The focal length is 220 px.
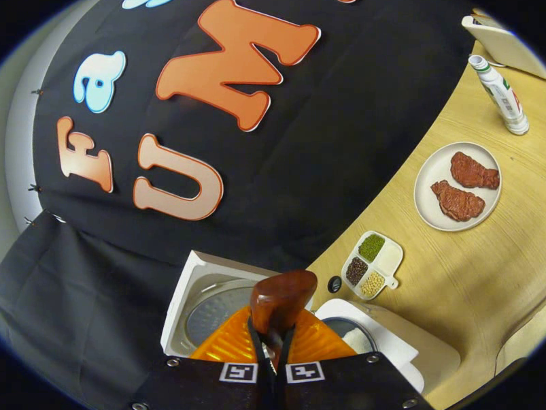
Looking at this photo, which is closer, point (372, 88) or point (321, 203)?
point (372, 88)

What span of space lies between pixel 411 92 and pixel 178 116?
0.62 m

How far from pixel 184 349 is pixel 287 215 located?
531 mm

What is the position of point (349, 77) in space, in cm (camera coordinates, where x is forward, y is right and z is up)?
(41.9, 18.6, 34.8)

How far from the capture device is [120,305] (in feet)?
1.77

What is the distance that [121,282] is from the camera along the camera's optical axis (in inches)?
24.13

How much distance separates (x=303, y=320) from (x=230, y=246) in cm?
71.6

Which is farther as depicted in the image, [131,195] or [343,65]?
[131,195]

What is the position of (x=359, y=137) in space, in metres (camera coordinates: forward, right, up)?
(0.526, 0.232, 0.203)

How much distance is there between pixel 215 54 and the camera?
37.1cm

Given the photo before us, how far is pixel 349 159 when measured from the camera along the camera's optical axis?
566mm

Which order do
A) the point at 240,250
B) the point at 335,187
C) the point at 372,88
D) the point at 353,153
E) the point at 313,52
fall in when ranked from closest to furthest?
1. the point at 313,52
2. the point at 372,88
3. the point at 353,153
4. the point at 335,187
5. the point at 240,250

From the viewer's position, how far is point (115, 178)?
1.848 ft

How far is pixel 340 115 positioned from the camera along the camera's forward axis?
1.598ft

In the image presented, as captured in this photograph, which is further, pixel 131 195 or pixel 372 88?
pixel 131 195

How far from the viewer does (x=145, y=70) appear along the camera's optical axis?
370 millimetres

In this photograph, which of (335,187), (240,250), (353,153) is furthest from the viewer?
(240,250)

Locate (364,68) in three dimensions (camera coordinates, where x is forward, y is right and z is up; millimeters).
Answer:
(398, 225, 378)

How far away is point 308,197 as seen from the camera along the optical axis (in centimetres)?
64.4

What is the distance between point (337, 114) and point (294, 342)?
0.54 metres

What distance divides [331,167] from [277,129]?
0.633 ft

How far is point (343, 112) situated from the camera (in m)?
0.48

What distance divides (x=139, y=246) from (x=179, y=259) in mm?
174
